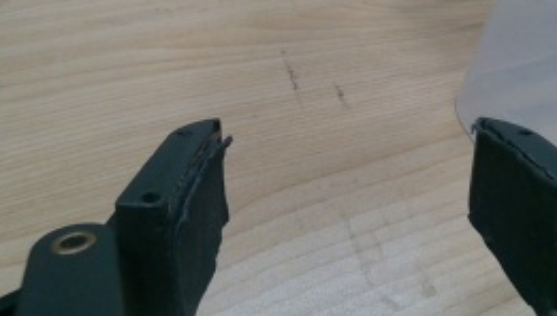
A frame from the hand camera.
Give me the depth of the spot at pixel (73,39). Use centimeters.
Approximately 25.7 cm.

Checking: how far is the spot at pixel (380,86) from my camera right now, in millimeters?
Approximately 236 mm.

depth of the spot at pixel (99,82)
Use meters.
Approximately 0.240 m.

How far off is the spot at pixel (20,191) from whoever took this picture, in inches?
Approximately 8.2 in.

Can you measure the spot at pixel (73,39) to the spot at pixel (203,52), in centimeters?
Approximately 7.3 cm.

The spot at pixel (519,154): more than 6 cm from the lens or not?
Yes.

